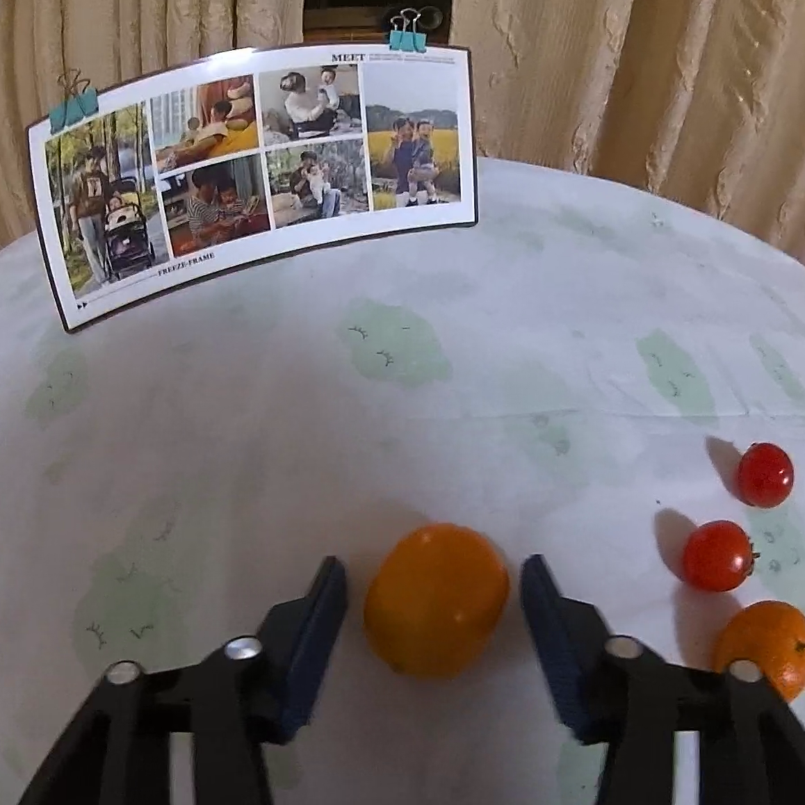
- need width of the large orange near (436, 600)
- 3.5 cm
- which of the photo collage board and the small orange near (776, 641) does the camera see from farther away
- The photo collage board
